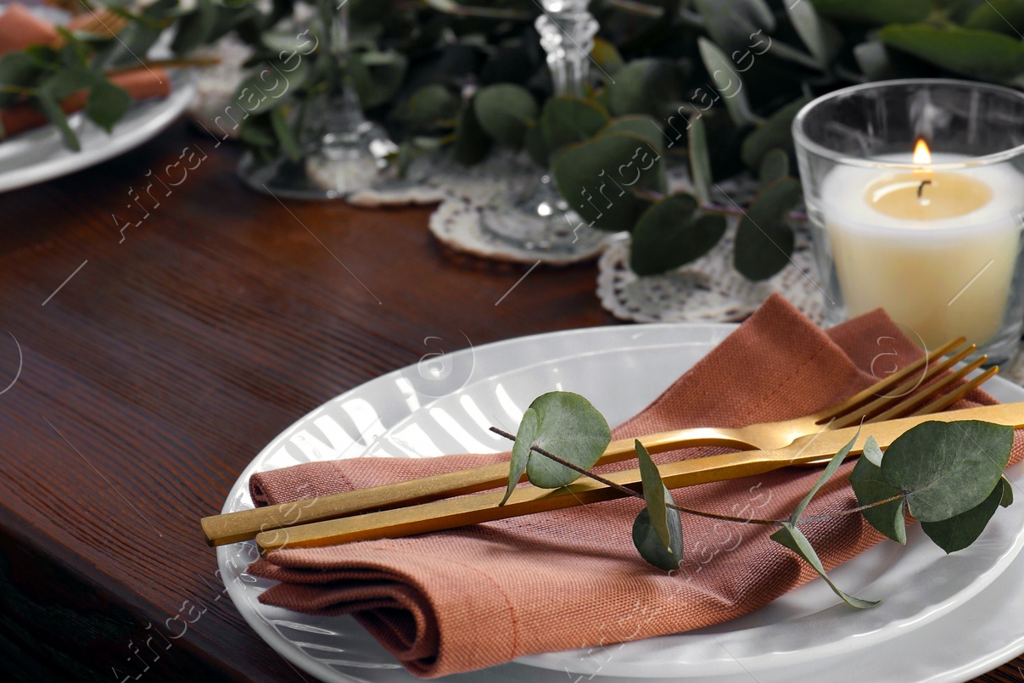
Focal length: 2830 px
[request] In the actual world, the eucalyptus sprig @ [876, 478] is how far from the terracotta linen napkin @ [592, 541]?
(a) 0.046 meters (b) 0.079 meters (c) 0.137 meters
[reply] (b)
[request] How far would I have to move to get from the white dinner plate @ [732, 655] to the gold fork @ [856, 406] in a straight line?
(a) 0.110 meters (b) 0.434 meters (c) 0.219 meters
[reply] (a)
